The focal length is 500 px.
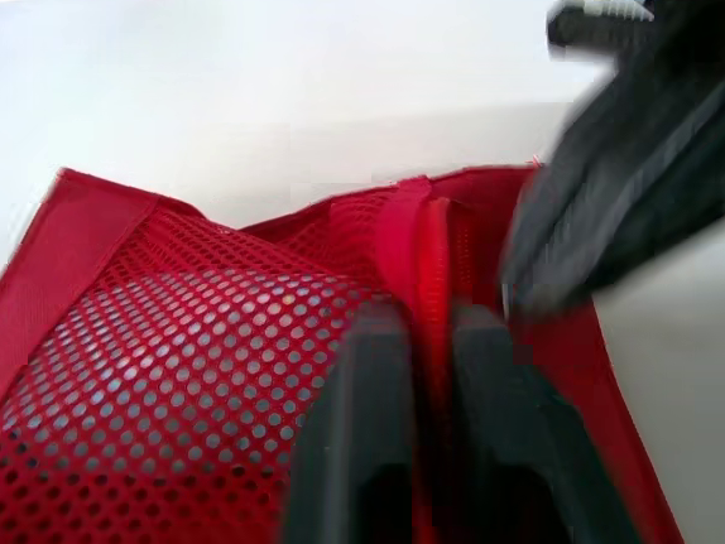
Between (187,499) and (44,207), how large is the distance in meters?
0.11

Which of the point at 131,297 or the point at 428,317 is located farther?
the point at 131,297

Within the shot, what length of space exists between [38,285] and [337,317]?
0.10 meters

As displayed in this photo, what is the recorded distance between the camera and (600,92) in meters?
0.10

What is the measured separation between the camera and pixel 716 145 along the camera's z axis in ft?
0.27

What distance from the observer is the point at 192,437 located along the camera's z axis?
0.10 m

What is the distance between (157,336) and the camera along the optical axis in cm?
11.7

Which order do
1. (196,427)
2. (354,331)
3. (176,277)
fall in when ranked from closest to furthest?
(354,331) → (196,427) → (176,277)

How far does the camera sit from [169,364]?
11.0cm

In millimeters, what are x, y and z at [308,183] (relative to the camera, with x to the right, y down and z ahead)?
(-23, -37, 214)

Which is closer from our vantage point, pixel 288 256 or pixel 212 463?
pixel 212 463

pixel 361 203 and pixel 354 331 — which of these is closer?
pixel 354 331

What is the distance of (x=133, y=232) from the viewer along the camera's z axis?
15.0 centimetres

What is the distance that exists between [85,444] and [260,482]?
0.127 ft

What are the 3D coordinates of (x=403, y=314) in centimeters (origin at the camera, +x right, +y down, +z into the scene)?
(0.7, 0.7, 8.1)

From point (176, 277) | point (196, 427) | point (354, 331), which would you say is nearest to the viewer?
point (354, 331)

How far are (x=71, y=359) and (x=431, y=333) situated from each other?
0.305ft

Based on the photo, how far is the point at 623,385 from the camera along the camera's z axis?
0.13 m

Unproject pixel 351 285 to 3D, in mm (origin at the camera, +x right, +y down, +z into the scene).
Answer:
(-2, 3, 113)

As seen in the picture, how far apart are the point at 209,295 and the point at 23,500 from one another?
53 millimetres

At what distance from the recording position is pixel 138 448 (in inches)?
3.92

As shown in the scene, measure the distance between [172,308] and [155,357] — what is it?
0.01 m

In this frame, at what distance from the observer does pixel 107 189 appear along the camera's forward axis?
6.23 inches
